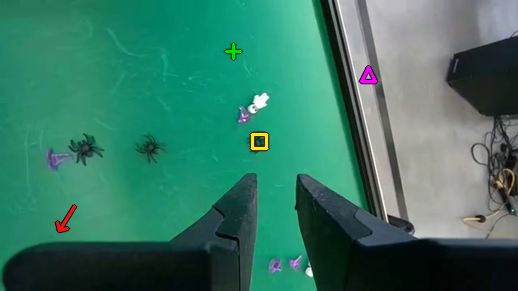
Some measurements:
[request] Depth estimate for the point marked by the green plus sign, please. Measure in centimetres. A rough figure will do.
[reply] 37 cm
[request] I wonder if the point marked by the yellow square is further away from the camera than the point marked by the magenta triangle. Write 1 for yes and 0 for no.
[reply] 0
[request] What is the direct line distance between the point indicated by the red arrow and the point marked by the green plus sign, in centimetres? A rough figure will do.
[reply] 30 cm
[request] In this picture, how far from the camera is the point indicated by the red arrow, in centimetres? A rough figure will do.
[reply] 28 cm
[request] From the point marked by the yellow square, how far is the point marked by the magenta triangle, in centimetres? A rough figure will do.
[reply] 148 cm
